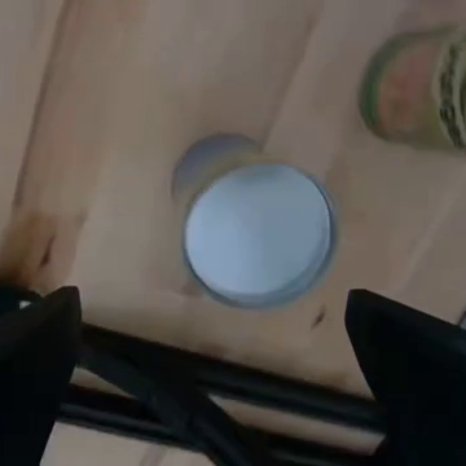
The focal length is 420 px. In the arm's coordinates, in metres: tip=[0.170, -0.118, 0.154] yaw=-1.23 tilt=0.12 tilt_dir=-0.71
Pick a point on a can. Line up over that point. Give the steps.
Can: at (253, 202)
Where the gripper would land: (190, 236)
Offset right in the picture ≈ 0.025 m
Offset up in the picture ≈ 0.014 m
Picture right, in the arm's axes = (cos(yaw), sin(yaw)) = (cos(-1.23), sin(-1.23)) = (0.334, -0.942)
Picture up, in the arm's axes = (-sin(yaw), cos(yaw)) = (0.942, 0.334)
Move = offset right × picture right + offset up × picture up = 0.025 × (0.334, -0.942) + 0.014 × (0.942, 0.334) = (0.022, -0.019) m
New position = tip + move = (0.170, -0.118) + (0.022, -0.019) = (0.192, -0.137) m
Length of the move = √(0.022² + (-0.019)²) = 0.029 m
Lined up before the move (within 0.02 m)? 0.029 ≥ 0.02, so no
